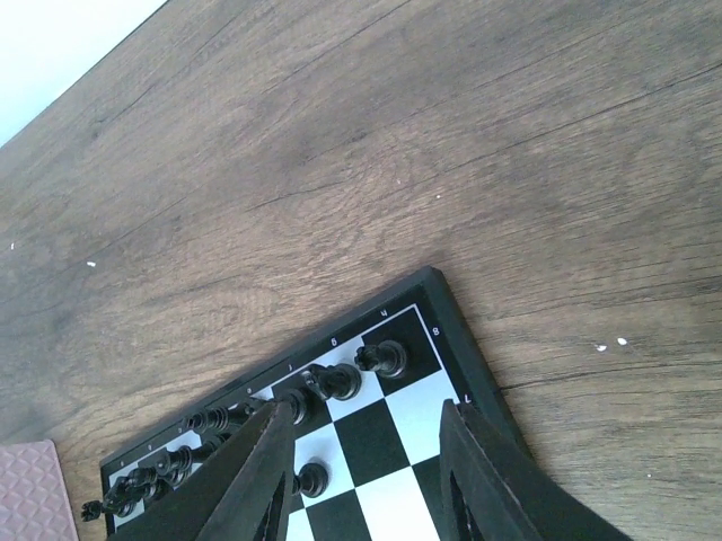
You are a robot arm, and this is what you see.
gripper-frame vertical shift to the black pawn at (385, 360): Down 4.6 cm.
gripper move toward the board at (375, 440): Right 0.5 cm; down 8.6 cm; forward 8.0 cm.
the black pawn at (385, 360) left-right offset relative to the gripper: Right 0.9 cm.
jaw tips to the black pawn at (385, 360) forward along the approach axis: 8.6 cm.
